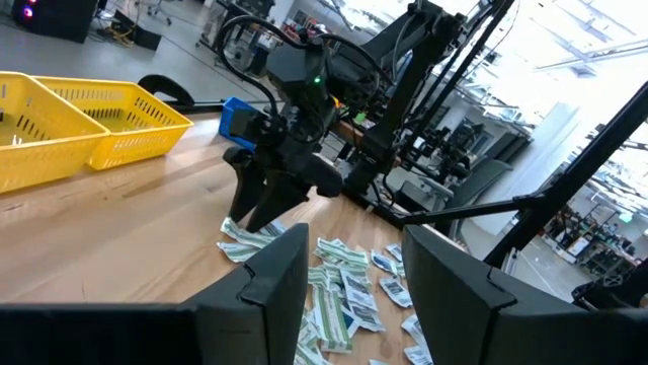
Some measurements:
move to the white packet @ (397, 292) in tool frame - right 9.7 centimeters, down 26.6 centimeters, forward 31.5 centimeters
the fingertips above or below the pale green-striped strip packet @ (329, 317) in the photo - above
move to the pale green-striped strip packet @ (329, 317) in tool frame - left 0.7 centimeters, down 20.3 centimeters, forward 19.2 centimeters
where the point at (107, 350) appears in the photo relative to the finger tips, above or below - below
